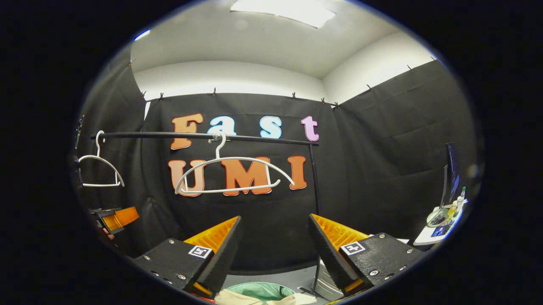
Under 5 feet from the camera, the surface at (x=196, y=225)? True or false?
=> true
The surface at (x=270, y=84) from the surface at (x=197, y=63), distance? No need to be exact. Don't use digits.
=> four feet
What's the range from the camera to the surface at (x=312, y=106)? No need to be exact. Don't use digits.
=> four feet
Is the surface at (x=197, y=63) more in the foreground than the surface at (x=362, y=150)? True or false?
=> false
For the surface at (x=270, y=129) and the surface at (x=270, y=84), whose distance to the camera is larger?
=> the surface at (x=270, y=84)
How much distance separates the camera from the surface at (x=341, y=69)? No need to be exact. Don't use digits.
=> five feet
